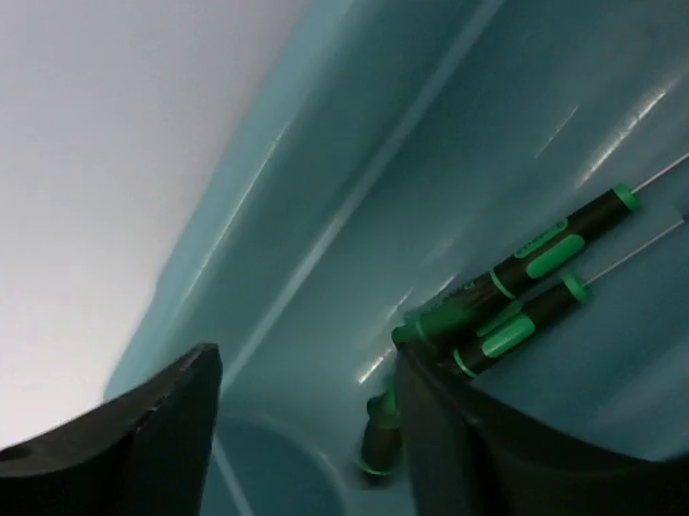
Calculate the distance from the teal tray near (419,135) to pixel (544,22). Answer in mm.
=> About 49 mm, straight-line.
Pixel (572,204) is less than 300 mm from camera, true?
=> yes
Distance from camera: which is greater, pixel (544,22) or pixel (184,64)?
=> Pixel (184,64), it's more distant.
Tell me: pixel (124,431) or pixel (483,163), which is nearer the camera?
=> I'd say pixel (124,431).
